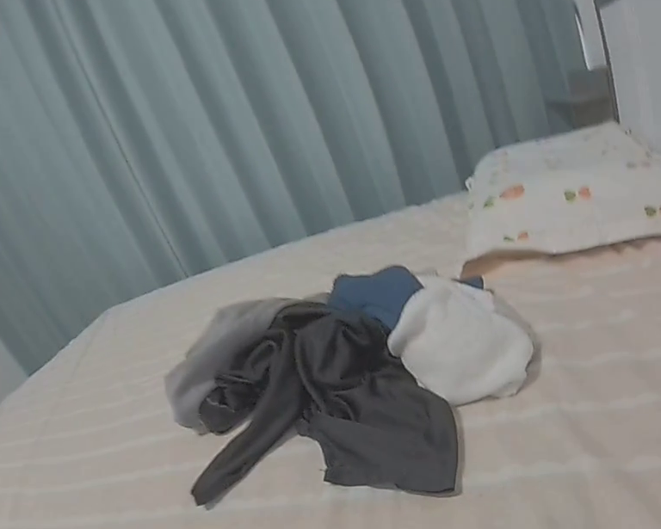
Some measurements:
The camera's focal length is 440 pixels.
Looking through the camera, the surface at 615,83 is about 1.050 m away.
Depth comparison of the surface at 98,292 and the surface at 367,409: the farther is the surface at 98,292.
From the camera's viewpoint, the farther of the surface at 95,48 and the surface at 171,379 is the surface at 95,48.
